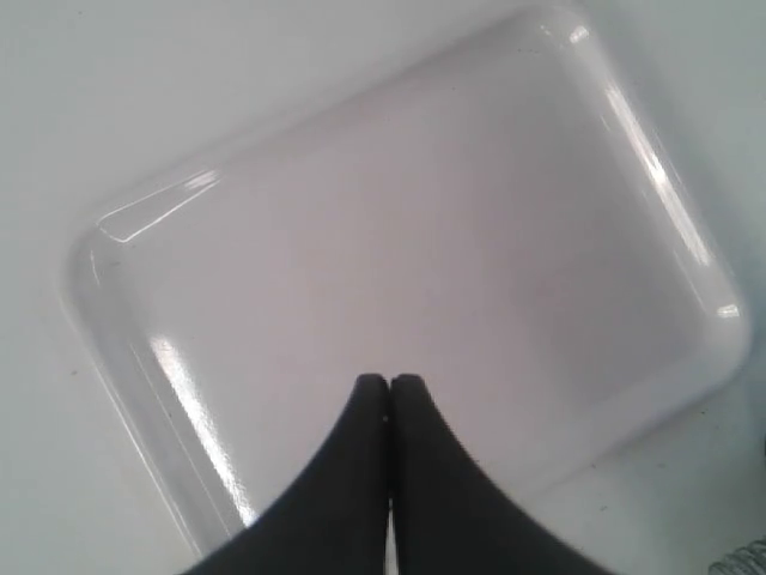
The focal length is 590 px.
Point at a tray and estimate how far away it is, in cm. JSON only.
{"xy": [419, 240], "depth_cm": 27.0}
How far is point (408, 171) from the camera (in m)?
0.271
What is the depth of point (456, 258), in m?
0.271
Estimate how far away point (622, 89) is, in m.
0.278
